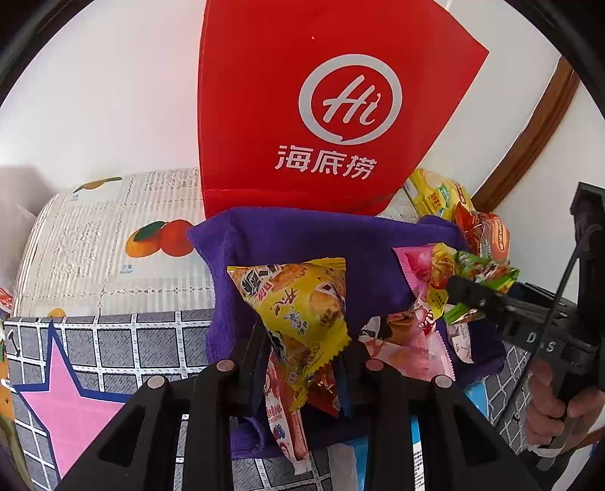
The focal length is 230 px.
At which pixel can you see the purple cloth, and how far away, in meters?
(303, 238), 0.231 meters

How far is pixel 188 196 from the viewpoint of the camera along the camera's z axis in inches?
9.91

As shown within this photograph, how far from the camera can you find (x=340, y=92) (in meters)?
0.132

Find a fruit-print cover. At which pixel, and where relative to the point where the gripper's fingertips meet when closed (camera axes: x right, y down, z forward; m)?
(114,246), offset (-0.199, -0.053, 0.062)

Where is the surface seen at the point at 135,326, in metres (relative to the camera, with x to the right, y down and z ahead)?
(-0.140, 0.055, 0.159)

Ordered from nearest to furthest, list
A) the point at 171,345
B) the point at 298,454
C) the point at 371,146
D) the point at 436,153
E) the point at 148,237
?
the point at 298,454 < the point at 171,345 < the point at 371,146 < the point at 148,237 < the point at 436,153

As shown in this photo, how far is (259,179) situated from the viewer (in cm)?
20.1

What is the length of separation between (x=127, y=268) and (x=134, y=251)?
0.82 inches

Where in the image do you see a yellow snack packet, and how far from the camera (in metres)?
(299, 298), 0.091 metres

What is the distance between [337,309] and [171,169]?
11.86 inches

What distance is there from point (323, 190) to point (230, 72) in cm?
14.6

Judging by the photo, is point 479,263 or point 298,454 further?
point 479,263

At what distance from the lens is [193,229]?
7.59 inches

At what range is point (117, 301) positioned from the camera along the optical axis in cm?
16.5

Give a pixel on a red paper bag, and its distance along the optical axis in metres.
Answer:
(321,113), 0.148 metres

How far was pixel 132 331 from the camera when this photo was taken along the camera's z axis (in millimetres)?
156

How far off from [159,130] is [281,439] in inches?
13.07

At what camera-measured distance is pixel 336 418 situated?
5.90 inches

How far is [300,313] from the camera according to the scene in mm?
89

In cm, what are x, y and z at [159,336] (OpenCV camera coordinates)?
(-11.6, 6.2, 16.2)

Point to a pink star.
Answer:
[72,400]

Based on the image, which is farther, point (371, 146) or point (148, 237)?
point (148, 237)
